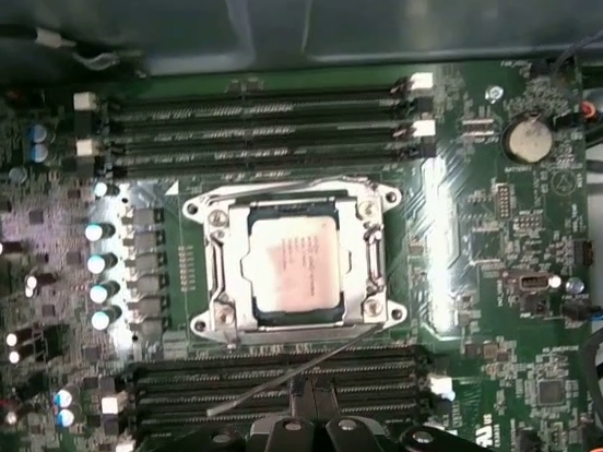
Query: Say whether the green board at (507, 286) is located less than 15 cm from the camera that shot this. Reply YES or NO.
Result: NO
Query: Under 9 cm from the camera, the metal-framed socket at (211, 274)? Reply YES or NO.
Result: NO
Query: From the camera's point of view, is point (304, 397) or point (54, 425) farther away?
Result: Point (54, 425)
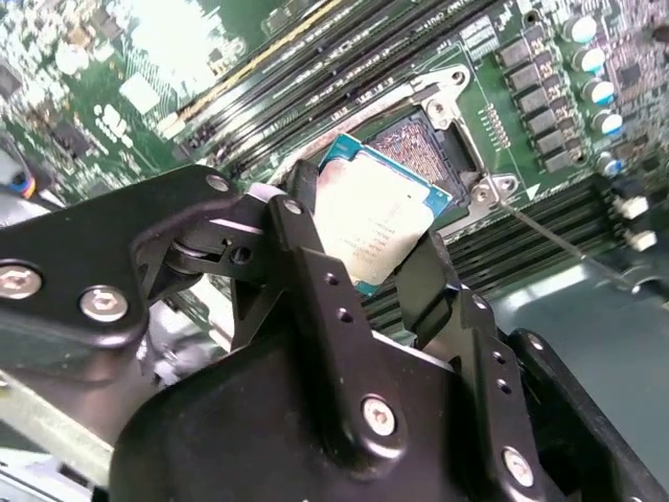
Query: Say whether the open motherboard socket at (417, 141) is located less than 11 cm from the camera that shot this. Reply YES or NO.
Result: NO
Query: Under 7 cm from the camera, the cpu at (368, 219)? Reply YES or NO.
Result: NO
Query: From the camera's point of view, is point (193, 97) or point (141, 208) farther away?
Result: Point (193, 97)
